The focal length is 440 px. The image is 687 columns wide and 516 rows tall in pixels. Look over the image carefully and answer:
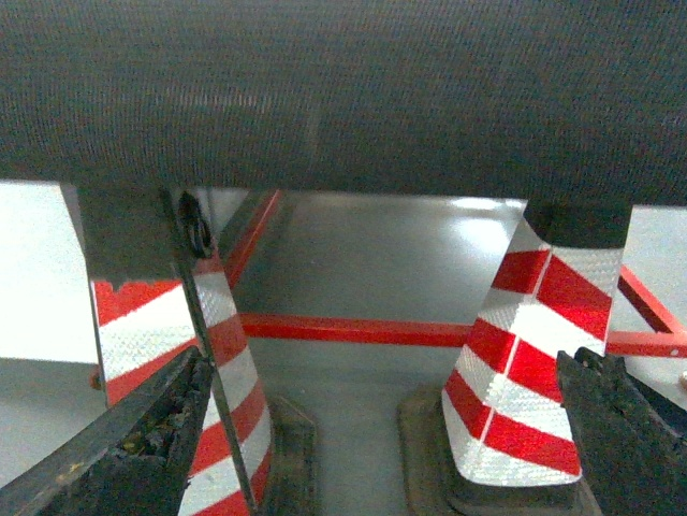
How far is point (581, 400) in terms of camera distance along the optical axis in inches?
3.74

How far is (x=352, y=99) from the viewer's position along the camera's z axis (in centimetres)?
13.1

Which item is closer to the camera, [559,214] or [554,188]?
[554,188]

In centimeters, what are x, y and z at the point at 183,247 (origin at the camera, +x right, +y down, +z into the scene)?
(-17.8, -2.1, 45.2)

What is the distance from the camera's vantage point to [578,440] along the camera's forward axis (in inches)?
3.74

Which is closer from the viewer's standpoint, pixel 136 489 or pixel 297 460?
pixel 136 489

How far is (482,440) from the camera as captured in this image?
0.68 meters

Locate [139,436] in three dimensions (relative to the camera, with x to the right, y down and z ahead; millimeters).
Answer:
(-36, 28, 73)

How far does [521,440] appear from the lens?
0.67 m

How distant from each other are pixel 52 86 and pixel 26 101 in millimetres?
10

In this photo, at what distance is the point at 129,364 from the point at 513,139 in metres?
0.49

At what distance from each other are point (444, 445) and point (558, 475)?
193 millimetres

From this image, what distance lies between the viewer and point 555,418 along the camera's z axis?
0.65 meters

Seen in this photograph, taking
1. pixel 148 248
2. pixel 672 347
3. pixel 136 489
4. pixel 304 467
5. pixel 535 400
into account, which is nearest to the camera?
pixel 136 489

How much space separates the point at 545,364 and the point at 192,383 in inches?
24.06

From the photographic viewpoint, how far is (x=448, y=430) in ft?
2.60

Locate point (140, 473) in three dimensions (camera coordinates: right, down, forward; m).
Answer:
(-0.035, 0.034, 0.070)

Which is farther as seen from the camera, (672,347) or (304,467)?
(672,347)

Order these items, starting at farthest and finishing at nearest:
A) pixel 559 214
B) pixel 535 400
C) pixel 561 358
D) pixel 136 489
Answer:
pixel 535 400, pixel 559 214, pixel 561 358, pixel 136 489

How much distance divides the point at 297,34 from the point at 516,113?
7.0 centimetres

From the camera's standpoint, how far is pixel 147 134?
142mm

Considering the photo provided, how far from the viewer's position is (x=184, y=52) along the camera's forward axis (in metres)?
0.13

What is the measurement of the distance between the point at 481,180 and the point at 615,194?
0.162 feet
